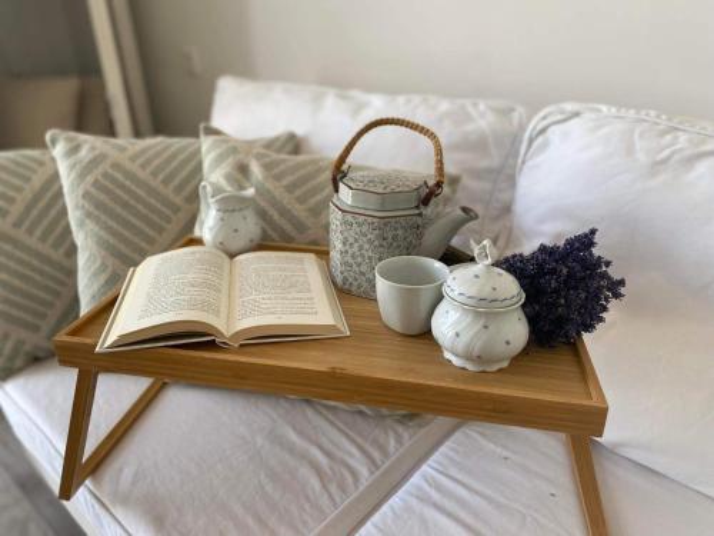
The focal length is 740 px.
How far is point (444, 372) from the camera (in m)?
0.764
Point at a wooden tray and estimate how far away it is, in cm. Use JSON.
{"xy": [367, 369], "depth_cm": 76.8}
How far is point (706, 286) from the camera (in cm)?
88.6
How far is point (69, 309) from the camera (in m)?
1.142
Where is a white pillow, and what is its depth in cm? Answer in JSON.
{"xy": [389, 147], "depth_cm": 114.6}
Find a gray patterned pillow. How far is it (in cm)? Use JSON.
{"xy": [286, 189], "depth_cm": 106.5}
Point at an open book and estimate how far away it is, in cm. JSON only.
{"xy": [223, 300], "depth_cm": 85.3}
